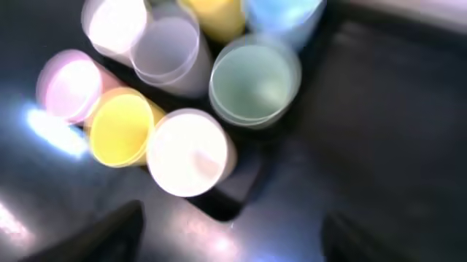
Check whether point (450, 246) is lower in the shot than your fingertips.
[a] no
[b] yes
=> b
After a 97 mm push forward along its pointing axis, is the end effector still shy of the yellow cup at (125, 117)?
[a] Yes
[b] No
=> a
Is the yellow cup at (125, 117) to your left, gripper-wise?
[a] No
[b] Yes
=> b
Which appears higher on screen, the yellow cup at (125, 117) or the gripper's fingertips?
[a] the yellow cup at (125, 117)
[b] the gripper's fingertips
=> a
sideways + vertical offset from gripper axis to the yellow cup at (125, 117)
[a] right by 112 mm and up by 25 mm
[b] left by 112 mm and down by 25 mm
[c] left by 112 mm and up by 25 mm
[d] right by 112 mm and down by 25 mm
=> b
